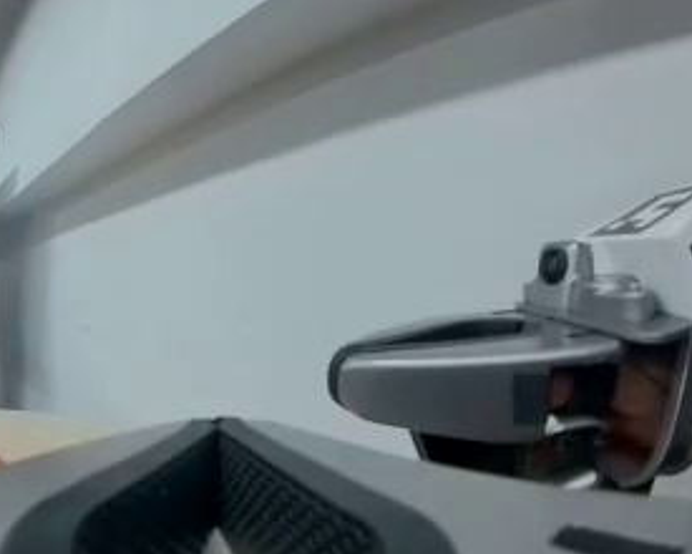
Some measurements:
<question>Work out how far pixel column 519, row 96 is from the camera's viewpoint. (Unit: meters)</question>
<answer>about 0.485 m</answer>
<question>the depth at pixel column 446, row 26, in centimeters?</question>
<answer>about 52.2 cm</answer>
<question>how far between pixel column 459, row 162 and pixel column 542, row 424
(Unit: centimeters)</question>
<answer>about 44.8 cm</answer>
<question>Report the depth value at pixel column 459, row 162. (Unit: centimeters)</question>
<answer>about 52.6 cm</answer>
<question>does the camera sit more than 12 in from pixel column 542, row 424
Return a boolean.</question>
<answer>false</answer>
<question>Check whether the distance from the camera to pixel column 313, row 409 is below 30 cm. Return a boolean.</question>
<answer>false</answer>
